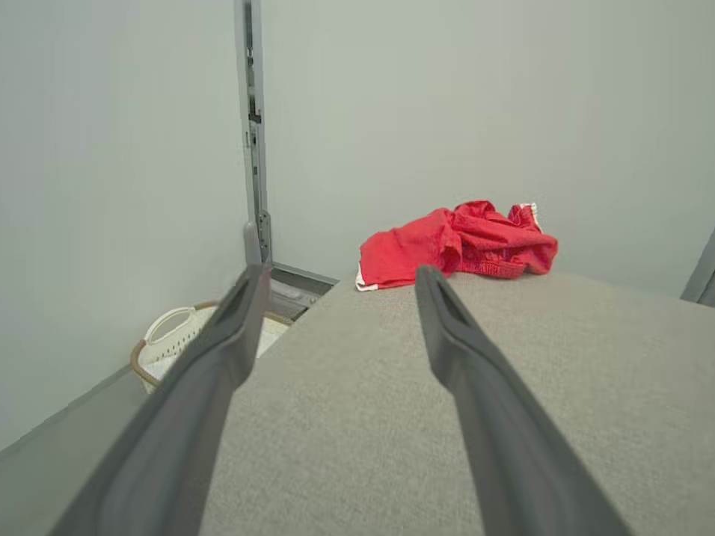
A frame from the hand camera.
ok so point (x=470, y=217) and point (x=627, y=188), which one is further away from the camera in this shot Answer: point (x=627, y=188)
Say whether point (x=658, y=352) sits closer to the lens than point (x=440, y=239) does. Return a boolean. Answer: True
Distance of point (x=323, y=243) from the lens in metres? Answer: 0.991
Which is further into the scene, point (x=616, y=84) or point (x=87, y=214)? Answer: point (x=616, y=84)
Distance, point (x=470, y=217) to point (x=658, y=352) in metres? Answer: 0.240
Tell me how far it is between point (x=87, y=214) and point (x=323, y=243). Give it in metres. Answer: 0.564
